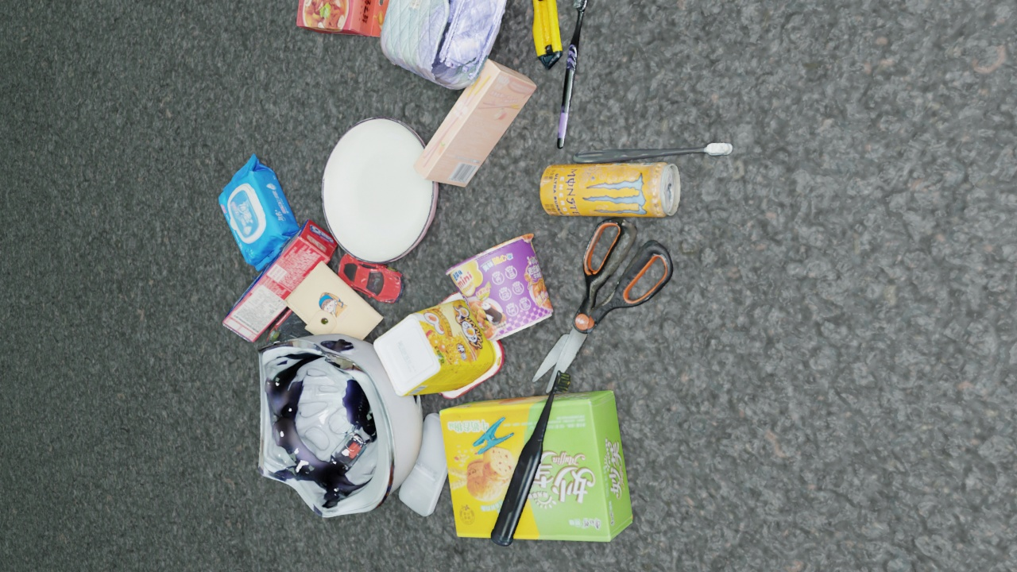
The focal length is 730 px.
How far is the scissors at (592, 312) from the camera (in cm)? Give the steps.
Edges: (634, 226), (545, 391)
Real size parallel to the image plane ≈ 21.3 cm
Size in pixels = √((634 - 545)² + (391 - 226)²) = 187 px
Depth = focal length × real size / size in pixels = 730 × 21.3 / 187 = 83.1 cm
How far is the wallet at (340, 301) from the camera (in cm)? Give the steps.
Edges: (301, 281), (364, 339)
Real size parallel to the image plane ≈ 11.6 cm
Size in pixels = √((364 - 301)² + (339 - 281)²) = 86 px
Depth = focal length × real size / size in pixels = 730 × 11.6 / 86 = 98.5 cm
